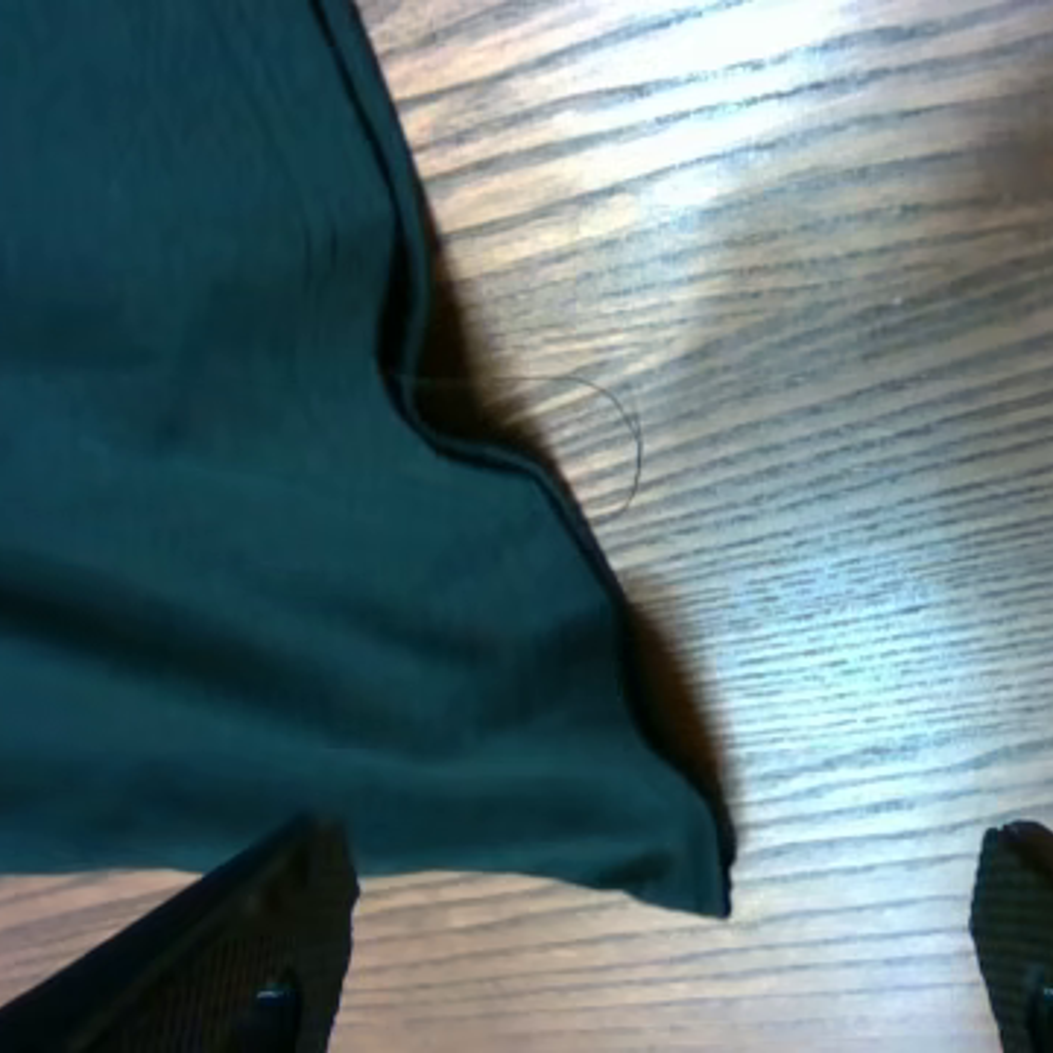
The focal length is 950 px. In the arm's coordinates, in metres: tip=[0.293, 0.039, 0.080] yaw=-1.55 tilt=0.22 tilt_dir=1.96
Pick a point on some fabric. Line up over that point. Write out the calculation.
Fabric: at (153, 604)
Where the gripper would land: (763, 483)
Gap right in the image ≈ -0.139 m
Gap up in the image ≈ -0.046 m
Image right, in the arm's axes = (cos(yaw), sin(yaw)) = (cos(-1.55), sin(-1.55)) = (0.021, -1.000)
Image up, in the arm's axes = (-sin(yaw), cos(yaw)) = (1.000, 0.021)
Move = gap right * image right + gap up * image up = -0.139 * (0.021, -1.000) + (-0.046) * (1.000, 0.021) = (-0.049, 0.138) m
Target = tip + move = (0.293, 0.039) + (-0.049, 0.138) = (0.244, 0.177) m
Length of the move = sqrt((-0.049)^2 + 0.138^2) = 0.146 m
Already lined up (within 0.02 m)? 0.146 >= 0.02, so no
